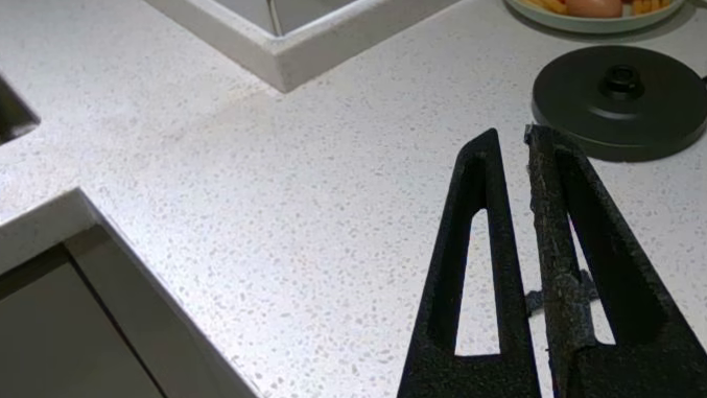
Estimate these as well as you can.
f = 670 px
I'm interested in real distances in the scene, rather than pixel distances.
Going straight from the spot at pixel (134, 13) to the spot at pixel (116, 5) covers 3.2 cm.
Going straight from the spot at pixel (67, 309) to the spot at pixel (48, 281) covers 3.8 cm.
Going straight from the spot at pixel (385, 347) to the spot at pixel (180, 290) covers 14.4 cm.
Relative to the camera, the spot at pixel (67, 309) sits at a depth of 61.7 cm.
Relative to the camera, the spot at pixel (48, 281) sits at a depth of 59.0 cm.
